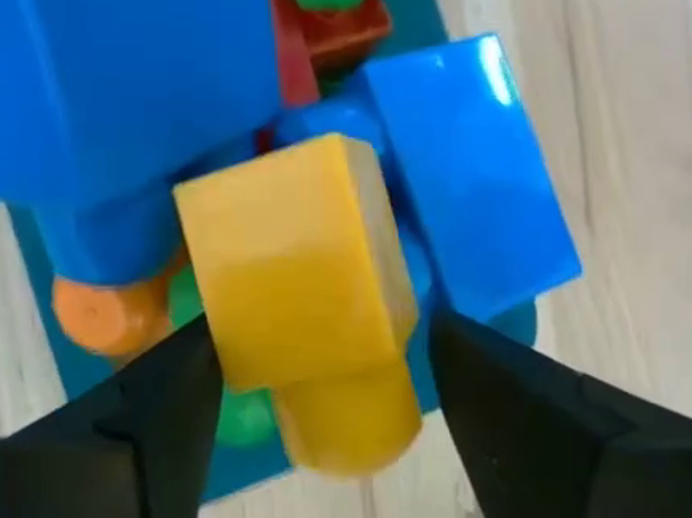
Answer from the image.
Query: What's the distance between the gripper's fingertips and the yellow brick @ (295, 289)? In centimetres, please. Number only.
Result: 3.0
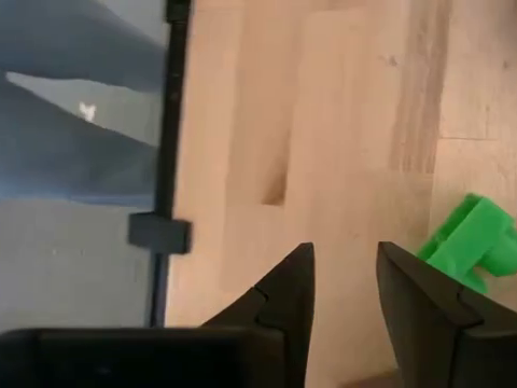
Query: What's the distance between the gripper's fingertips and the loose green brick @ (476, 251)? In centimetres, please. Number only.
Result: 9.8
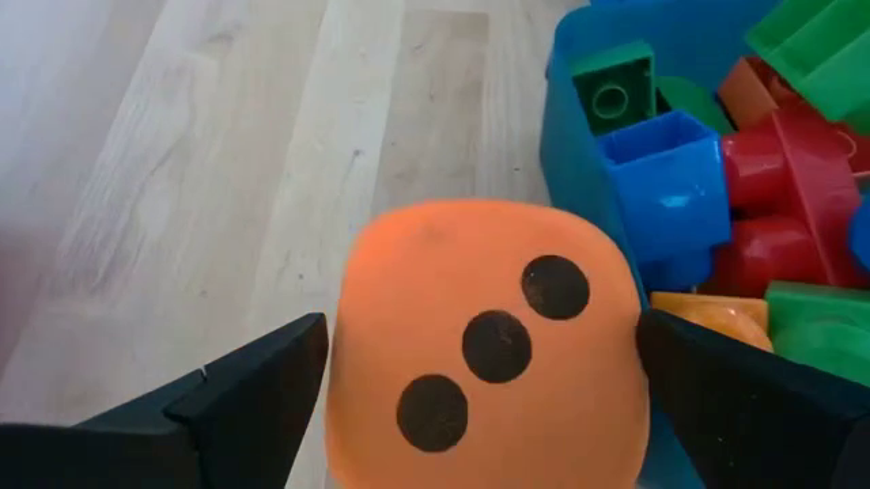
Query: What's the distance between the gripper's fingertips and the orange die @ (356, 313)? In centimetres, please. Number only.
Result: 3.0
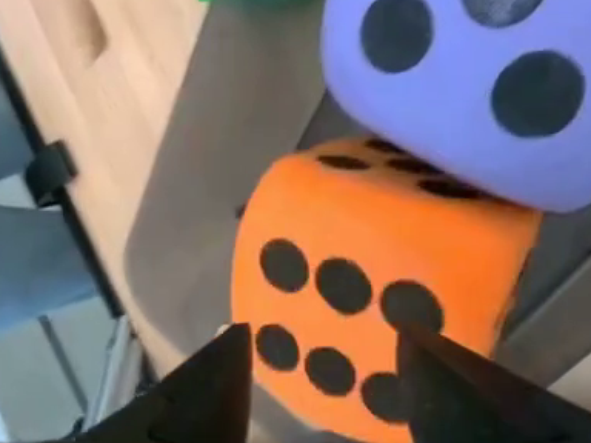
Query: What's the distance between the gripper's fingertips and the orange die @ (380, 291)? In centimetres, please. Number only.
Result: 2.9
